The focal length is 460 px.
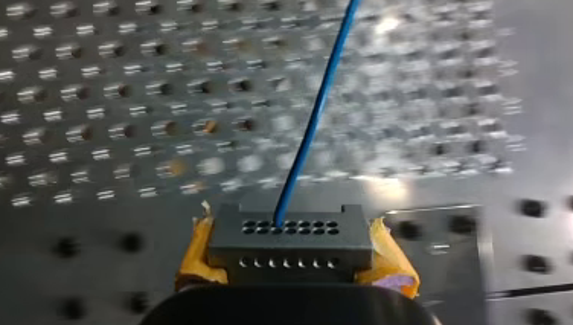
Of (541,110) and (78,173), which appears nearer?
(78,173)

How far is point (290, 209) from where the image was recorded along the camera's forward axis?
0.235 m

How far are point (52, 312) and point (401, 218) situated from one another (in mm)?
179

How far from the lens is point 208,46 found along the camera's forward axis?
0.230 m

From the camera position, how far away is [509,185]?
24.7 centimetres

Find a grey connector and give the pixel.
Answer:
(287, 238)

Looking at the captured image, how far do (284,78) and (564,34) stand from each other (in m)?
0.156

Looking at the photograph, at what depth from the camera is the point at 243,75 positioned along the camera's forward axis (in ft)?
0.761

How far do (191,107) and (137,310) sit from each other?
0.103 metres

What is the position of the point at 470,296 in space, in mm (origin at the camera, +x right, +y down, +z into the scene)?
(96, 70, 241)

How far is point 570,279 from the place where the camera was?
25.1 cm

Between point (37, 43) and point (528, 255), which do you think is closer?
point (37, 43)

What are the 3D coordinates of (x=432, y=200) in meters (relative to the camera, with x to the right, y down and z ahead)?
(0.077, 0.020, 0.242)

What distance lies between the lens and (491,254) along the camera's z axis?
0.805ft

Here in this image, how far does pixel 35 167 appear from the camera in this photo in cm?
22.0

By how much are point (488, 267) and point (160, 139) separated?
0.602 feet

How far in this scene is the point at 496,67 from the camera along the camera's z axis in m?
0.247
